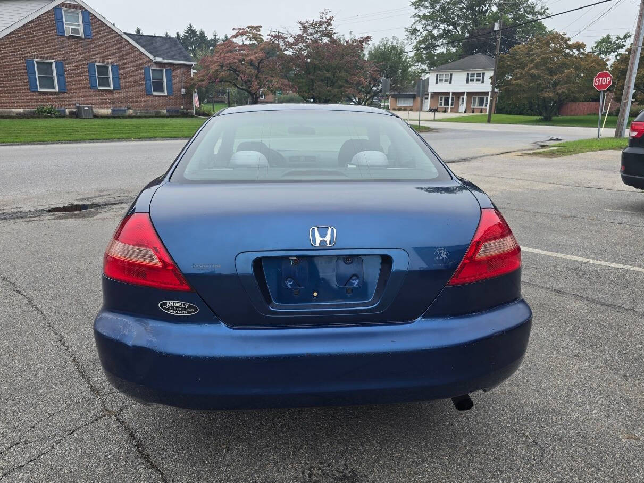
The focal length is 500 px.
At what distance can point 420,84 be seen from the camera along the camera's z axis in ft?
78.6

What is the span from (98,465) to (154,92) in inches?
1268

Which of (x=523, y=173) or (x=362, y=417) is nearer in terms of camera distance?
(x=362, y=417)

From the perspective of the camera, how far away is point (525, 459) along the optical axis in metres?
2.15

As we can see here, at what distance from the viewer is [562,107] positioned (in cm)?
5740

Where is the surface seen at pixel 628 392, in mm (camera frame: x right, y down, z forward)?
(1637, 806, 2664)

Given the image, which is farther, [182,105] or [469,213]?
[182,105]

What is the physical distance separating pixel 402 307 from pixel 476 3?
285 ft

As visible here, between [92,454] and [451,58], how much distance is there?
8328cm

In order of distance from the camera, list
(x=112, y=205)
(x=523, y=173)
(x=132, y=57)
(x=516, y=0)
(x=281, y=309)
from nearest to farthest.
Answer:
(x=281, y=309), (x=112, y=205), (x=523, y=173), (x=132, y=57), (x=516, y=0)

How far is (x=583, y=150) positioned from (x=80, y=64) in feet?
84.0

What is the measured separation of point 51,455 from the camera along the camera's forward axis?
2.15 m

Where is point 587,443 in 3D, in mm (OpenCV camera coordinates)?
(1204, 914, 2258)

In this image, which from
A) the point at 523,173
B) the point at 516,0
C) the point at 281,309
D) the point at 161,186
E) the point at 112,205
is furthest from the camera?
the point at 516,0

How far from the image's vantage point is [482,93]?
6561 centimetres

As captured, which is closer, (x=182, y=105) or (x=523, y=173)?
(x=523, y=173)

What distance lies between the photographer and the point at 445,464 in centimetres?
213

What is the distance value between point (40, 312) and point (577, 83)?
48986 millimetres

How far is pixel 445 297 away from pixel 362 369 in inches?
16.6

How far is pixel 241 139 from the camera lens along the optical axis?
2.87m

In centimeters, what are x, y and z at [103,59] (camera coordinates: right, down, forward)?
(-1256, -1046, 2832)

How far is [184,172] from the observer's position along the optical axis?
2.42m

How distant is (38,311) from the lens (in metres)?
3.62
